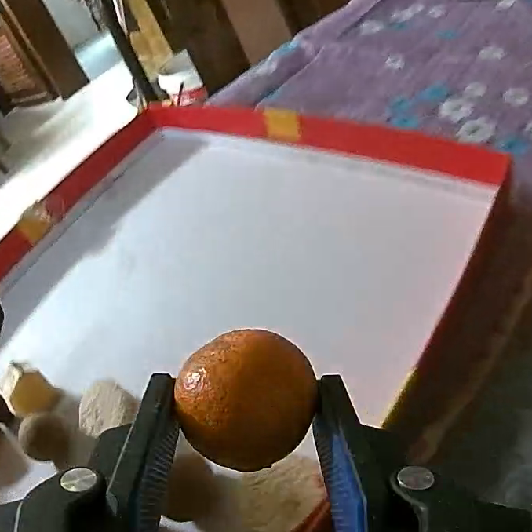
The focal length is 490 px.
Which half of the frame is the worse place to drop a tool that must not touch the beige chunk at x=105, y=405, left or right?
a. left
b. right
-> a
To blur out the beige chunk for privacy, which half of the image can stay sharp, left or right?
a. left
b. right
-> b
